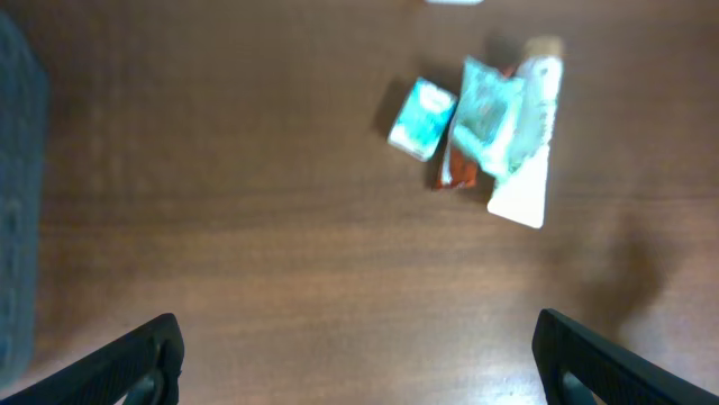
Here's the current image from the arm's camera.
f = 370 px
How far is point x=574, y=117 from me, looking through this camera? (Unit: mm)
I'd say 466 mm.
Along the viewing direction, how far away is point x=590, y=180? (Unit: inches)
Around 17.7 in.
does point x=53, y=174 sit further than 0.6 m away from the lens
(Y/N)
N
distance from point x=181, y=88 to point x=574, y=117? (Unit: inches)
18.8 in
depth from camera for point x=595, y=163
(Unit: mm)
457 mm or so.
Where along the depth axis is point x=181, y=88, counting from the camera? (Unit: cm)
I'd estimate 39.8 cm.
